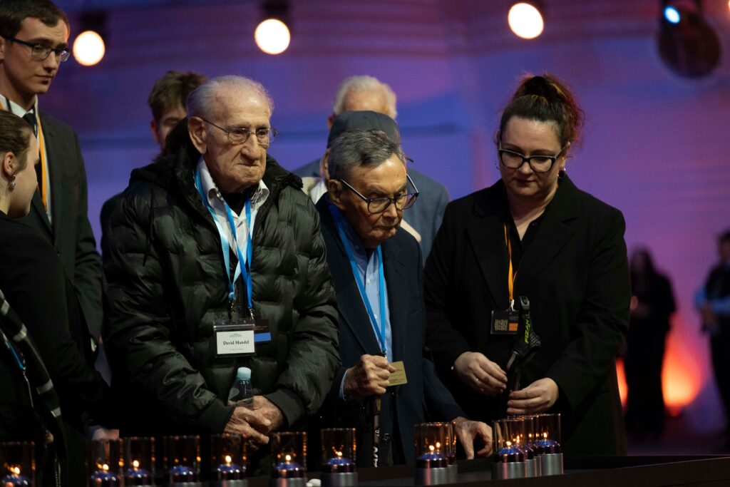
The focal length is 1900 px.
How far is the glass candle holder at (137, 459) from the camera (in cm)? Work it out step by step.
Edges: (139, 437), (139, 486)
Actual size ≈ 9.9 cm
Apparent size = 486 - 437 = 49 px
Depth = focal length × actual size / apparent size = 1900 × 9.9 / 49 = 383.9 cm
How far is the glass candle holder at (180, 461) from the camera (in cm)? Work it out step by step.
Edges: (182, 435), (182, 486)
Actual size ≈ 10.4 cm
Apparent size = 486 - 435 = 51 px
Depth = focal length × actual size / apparent size = 1900 × 10.4 / 51 = 387.5 cm
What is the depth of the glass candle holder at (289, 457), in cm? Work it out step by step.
Edges: (289, 431), (289, 478)
Actual size ≈ 9.7 cm
Apparent size = 478 - 431 = 47 px
Depth = focal length × actual size / apparent size = 1900 × 9.7 / 47 = 392.1 cm
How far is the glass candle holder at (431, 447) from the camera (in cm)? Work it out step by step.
Edges: (434, 422), (434, 467)
Actual size ≈ 10.1 cm
Apparent size = 467 - 422 = 45 px
Depth = focal length × actual size / apparent size = 1900 × 10.1 / 45 = 426.4 cm
